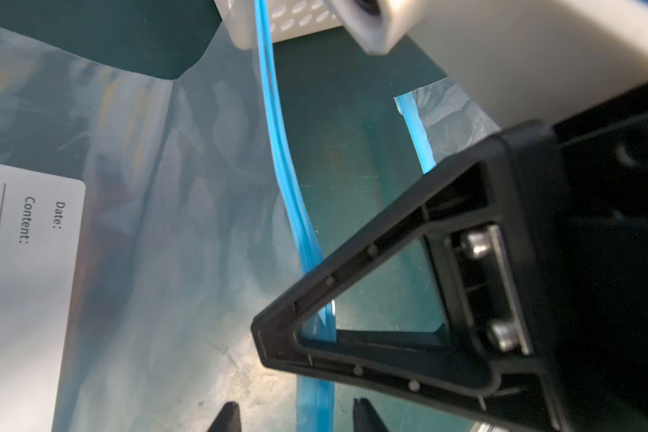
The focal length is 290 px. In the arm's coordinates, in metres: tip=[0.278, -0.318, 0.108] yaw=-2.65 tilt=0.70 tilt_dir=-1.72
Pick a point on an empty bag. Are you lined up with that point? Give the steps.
Empty bag: at (156, 227)
Where the gripper would land if lowered straight down: (227, 334)
Error right in the picture ≈ -0.042 m
Error up in the picture ≈ 0.060 m
Picture right, in the arm's axes = (cos(yaw), sin(yaw)) = (cos(-2.65), sin(-2.65)) = (-0.882, -0.472)
Picture up, in the arm's axes = (-sin(yaw), cos(yaw)) = (0.472, -0.882)
Move = error right × picture right + error up × picture up = -0.042 × (-0.882, -0.472) + 0.060 × (0.472, -0.882) = (0.065, -0.033) m
Goal = tip + move = (0.278, -0.318) + (0.065, -0.033) = (0.343, -0.351) m
Length of the move = √(0.065² + (-0.033)²) = 0.073 m
Lined up (within 0.02 m)? 0.073 ≥ 0.02, so no
